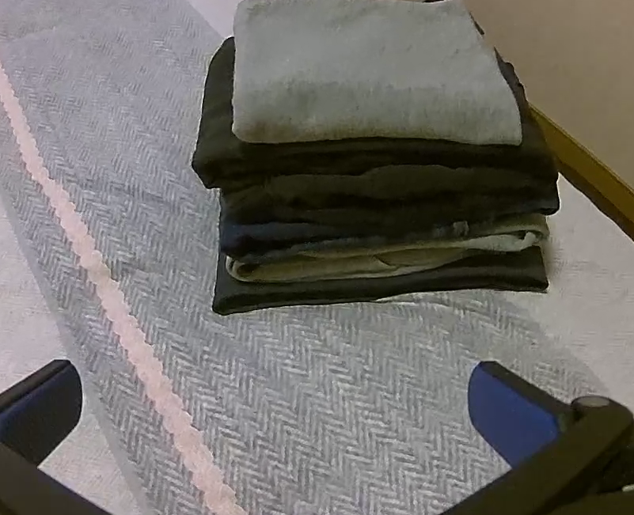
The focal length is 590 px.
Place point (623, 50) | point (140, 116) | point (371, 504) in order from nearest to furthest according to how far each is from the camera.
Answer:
point (371, 504)
point (140, 116)
point (623, 50)

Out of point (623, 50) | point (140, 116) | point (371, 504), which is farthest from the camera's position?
point (623, 50)

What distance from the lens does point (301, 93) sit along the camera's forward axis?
1.418 feet

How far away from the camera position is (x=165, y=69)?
2.495 feet

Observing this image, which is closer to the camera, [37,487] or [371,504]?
[37,487]

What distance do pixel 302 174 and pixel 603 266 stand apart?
1.121ft

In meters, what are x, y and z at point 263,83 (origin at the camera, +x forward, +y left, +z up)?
(0.437, 0.040, 0.133)

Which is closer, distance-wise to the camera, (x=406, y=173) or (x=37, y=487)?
(x=37, y=487)

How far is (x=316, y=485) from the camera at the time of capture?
0.44m

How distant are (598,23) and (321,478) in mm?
1363

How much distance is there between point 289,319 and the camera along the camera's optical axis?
53.2cm

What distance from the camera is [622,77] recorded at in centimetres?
132.6

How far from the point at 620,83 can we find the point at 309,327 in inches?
49.29

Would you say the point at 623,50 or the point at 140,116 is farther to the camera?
the point at 623,50

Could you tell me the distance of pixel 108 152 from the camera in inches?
25.85

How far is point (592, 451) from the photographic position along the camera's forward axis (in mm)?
79

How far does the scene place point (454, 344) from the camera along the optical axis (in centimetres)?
50.9

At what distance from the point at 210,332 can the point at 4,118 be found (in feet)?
1.46

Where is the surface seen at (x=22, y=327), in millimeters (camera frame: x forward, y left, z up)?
(509, 278, -68)

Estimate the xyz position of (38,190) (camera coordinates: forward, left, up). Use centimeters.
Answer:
(61.6, 31.6, 7.5)

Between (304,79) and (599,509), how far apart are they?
0.41m

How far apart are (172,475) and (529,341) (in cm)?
33.1

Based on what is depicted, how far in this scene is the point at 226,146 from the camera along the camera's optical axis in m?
0.44
